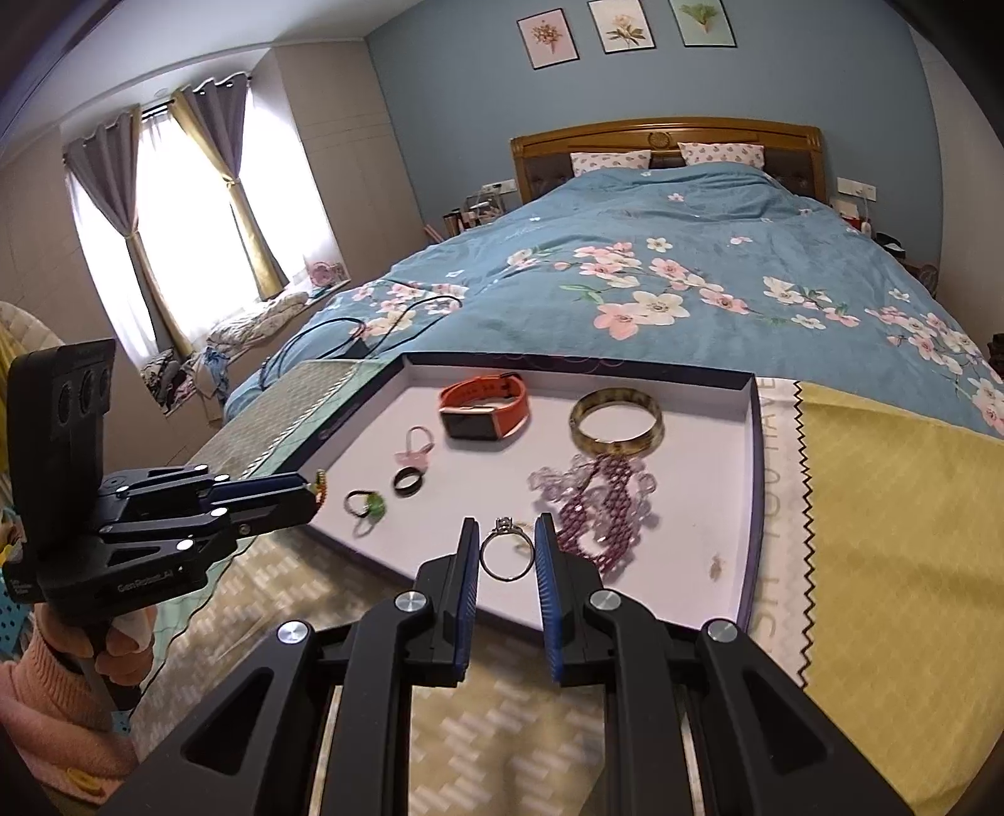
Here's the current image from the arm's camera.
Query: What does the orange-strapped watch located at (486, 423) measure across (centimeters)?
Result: 6.1 cm
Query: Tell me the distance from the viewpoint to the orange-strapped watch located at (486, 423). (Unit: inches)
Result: 10.0 in
